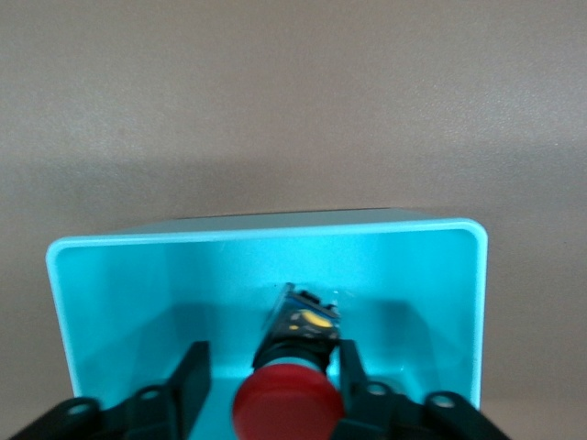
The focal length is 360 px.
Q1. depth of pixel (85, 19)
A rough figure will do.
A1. 168 mm

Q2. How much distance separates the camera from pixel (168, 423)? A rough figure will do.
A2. 91 mm

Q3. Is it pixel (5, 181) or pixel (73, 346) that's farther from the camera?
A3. pixel (5, 181)

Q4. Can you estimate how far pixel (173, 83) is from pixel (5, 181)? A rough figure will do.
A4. 104 mm

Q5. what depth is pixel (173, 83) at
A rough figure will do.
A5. 172 mm

